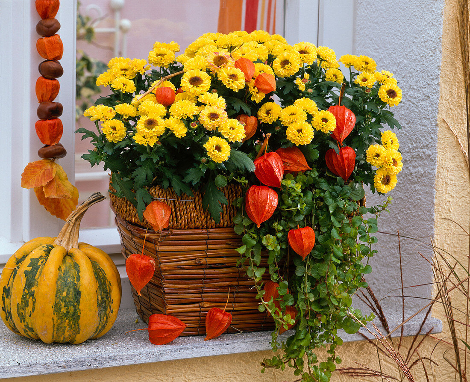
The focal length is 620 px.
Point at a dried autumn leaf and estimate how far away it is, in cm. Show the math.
Position in the image: (57, 203)
Edges: (36, 197), (76, 207)
Apparent span = √((76 − 36)² + (207 − 197)²) = 41 px
Real span ≈ 6.8 cm
Depth = focal length × real span ÷ apparent span = 620 × 6.8 ÷ 41 = 102.8 cm
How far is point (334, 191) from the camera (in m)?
0.91
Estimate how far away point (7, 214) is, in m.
1.07
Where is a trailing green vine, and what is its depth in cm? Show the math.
Position in the image: (317, 270)
Edges: (304, 379), (317, 172)
Apparent span = √((317 − 304)² + (379 − 172)²) = 207 px
Real span ≈ 30.4 cm
Depth = focal length × real span ÷ apparent span = 620 × 30.4 ÷ 207 = 91.1 cm
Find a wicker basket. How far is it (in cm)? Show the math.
Position in the image: (192, 266)
Edges: (112, 196), (254, 330)
Apparent span = √((254 − 112)² + (330 − 196)²) = 195 px
Real span ≈ 29.1 cm
Depth = focal length × real span ÷ apparent span = 620 × 29.1 ÷ 195 = 92.5 cm
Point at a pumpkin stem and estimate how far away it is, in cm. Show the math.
Position in the image: (74, 223)
Edges: (61, 245), (95, 192)
Apparent span = √((95 − 61)² + (245 − 192)²) = 63 px
Real span ≈ 9.7 cm
Depth = focal length × real span ÷ apparent span = 620 × 9.7 ÷ 63 = 95.5 cm
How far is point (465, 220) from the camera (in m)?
1.09
